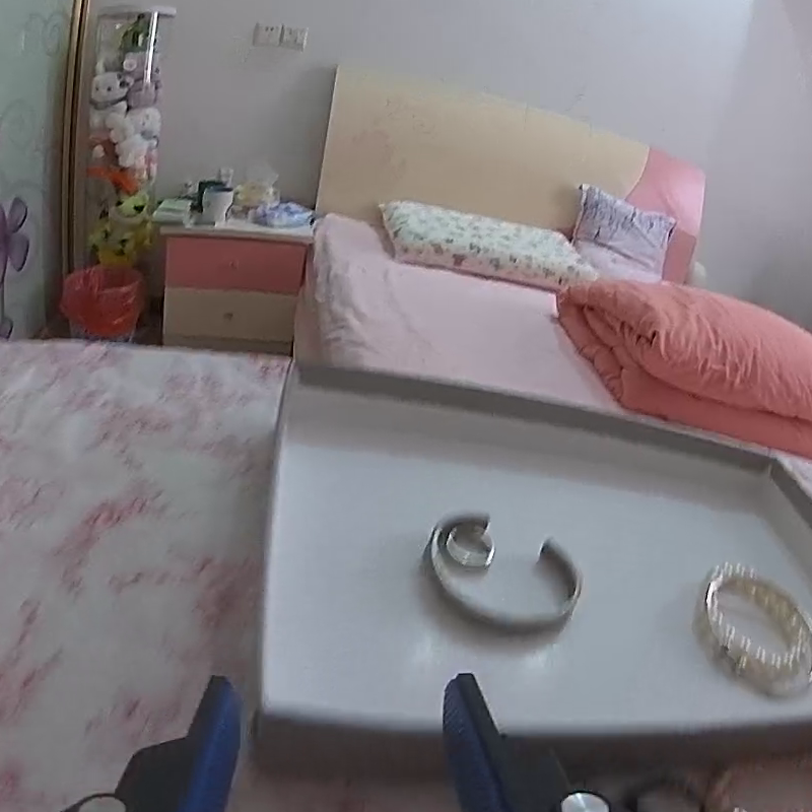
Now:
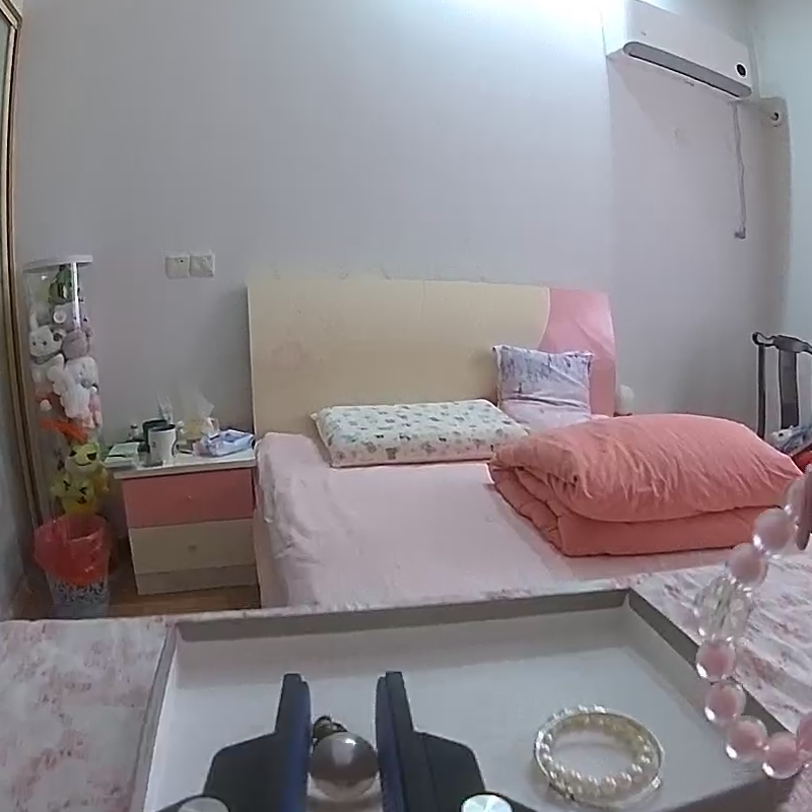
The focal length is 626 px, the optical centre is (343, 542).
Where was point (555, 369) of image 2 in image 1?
[637, 225]
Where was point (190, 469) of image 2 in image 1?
[242, 235]
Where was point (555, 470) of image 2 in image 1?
[632, 320]
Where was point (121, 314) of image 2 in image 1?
[195, 72]
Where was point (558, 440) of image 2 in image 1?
[641, 292]
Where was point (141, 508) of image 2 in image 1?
[182, 267]
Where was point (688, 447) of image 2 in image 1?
[767, 343]
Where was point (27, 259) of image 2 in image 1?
[104, 5]
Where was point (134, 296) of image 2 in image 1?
[213, 57]
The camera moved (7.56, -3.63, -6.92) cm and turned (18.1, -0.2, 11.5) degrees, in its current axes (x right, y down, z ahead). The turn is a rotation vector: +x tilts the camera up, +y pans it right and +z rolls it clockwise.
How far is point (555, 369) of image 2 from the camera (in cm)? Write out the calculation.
In image 1: (637, 225)
Lens distortion: too large to triangulate
Depth ~ 222.0 cm
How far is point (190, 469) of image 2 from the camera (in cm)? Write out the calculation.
In image 1: (242, 235)
Lens distortion: too large to triangulate
Depth ~ 194.0 cm
